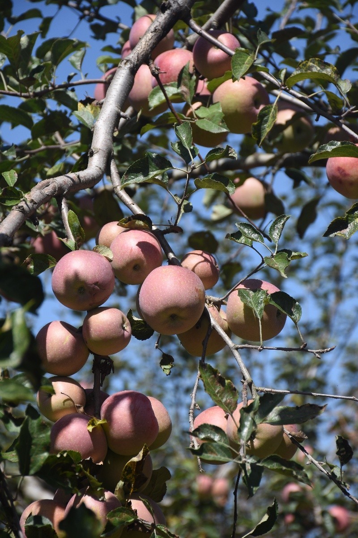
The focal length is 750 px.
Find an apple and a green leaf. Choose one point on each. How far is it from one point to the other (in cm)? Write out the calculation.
Apple: at (172, 299), depth ≈ 88.0 cm
Green leaf: at (294, 414), depth ≈ 77.1 cm
Gap in the image plane ≈ 17.0 cm
Depth gap = 88.0 - 77.1 = 10.9 cm
Straight-line distance = √(gap in the image plane² + depth gap²) = √(17.0² + 10.9²) = 20.2 cm
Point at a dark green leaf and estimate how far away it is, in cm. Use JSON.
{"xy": [219, 388], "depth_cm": 81.1}
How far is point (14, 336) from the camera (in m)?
0.653
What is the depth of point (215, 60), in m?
1.208
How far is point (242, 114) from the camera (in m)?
1.206
